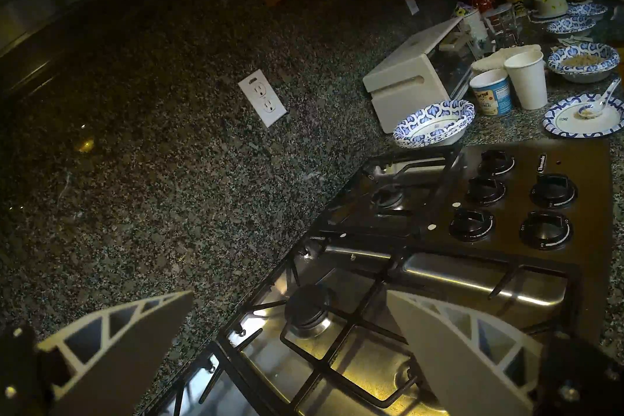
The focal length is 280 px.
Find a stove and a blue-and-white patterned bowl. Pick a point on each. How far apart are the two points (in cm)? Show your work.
Stove: at (310, 383), depth ≈ 33.8 cm
Blue-and-white patterned bowl: at (412, 137), depth ≈ 59.4 cm
Gap in the image plane ≈ 44.6 cm
Depth gap = 59.4 - 33.8 = 25.6 cm
Distance = sqrt(gap in the image plane^2 + depth gap^2) = sqrt(44.6^2 + 25.6^2) = 51.4 cm
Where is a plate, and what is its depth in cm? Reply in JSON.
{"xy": [560, 119], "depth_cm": 44.2}
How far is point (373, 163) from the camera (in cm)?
71.1
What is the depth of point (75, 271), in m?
0.434
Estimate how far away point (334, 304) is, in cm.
43.5
